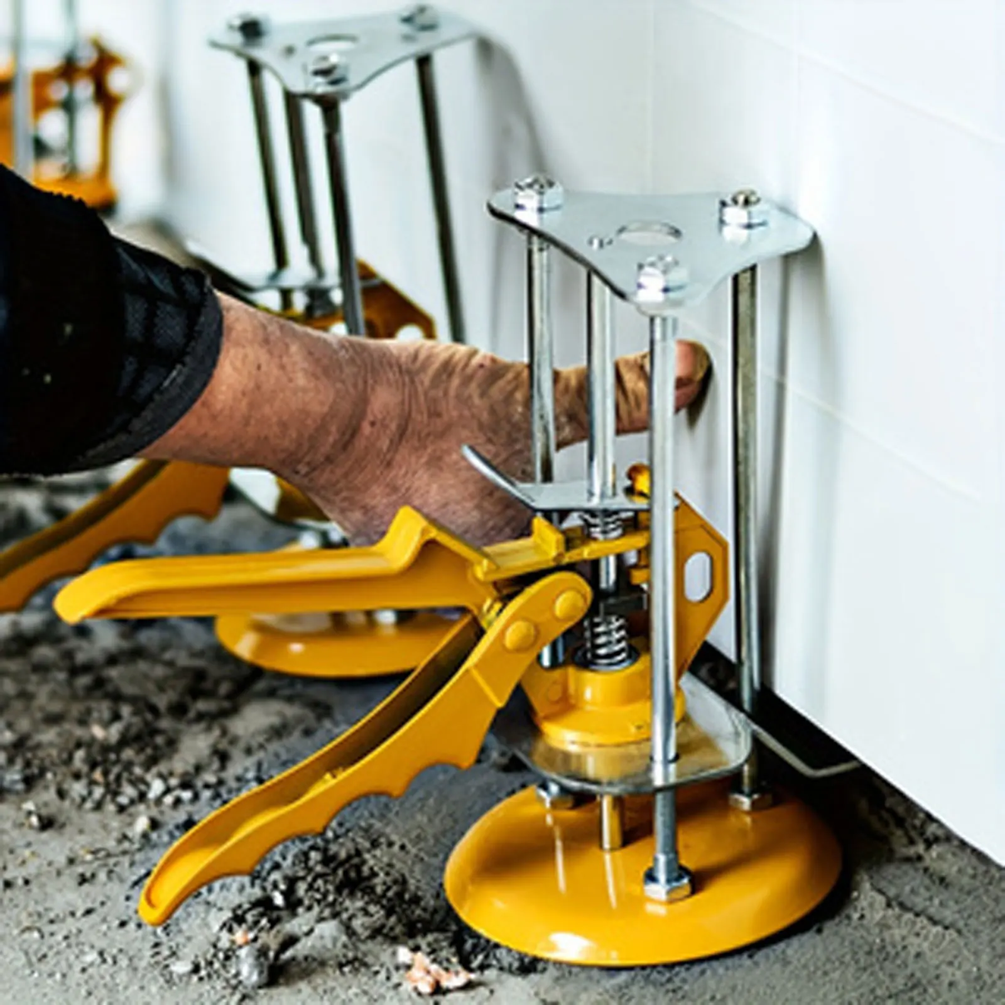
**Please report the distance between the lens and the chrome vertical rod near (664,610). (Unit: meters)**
around 0.927m

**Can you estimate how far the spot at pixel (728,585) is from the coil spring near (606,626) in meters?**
around 0.043m

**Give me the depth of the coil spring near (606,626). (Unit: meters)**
around 0.971m

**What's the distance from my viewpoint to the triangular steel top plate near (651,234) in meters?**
around 0.923m

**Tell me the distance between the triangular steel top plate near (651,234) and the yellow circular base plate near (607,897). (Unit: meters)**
around 0.209m

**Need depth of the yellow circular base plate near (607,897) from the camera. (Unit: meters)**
around 0.982m

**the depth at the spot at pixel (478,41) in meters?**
around 1.121m

